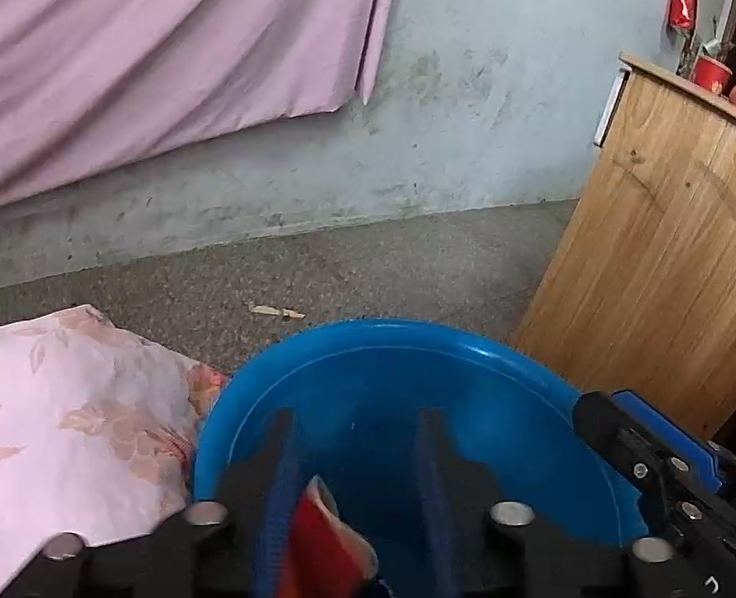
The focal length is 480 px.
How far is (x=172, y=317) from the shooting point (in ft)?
3.186

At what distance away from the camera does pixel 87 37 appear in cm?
65.7

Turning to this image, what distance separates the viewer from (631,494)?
0.826 ft

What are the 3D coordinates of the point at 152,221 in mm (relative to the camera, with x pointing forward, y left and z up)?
(1041, 507, 184)

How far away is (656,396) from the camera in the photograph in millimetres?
647

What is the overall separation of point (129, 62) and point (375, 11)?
562 millimetres

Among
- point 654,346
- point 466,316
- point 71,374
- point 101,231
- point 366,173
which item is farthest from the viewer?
point 366,173

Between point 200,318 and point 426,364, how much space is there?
0.752 meters

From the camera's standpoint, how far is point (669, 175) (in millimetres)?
559

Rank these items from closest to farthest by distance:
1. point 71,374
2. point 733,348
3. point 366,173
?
1. point 71,374
2. point 733,348
3. point 366,173

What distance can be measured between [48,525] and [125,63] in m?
0.821

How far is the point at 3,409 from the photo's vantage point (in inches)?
7.46

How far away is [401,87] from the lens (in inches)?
48.88

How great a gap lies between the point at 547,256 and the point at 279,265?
99.2cm

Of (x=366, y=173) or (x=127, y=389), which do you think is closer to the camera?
(x=127, y=389)

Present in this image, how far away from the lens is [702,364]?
576mm

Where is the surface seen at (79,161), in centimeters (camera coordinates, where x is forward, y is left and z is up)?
(77.7, 55.5, 26.7)

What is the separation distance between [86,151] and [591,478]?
3.080ft

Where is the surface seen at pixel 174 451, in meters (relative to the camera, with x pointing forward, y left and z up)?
(0.237, 0.105, -0.083)

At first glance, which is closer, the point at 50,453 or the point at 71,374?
the point at 50,453

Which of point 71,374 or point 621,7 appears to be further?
point 621,7

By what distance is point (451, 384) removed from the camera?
0.364 meters

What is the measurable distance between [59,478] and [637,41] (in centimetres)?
258.6
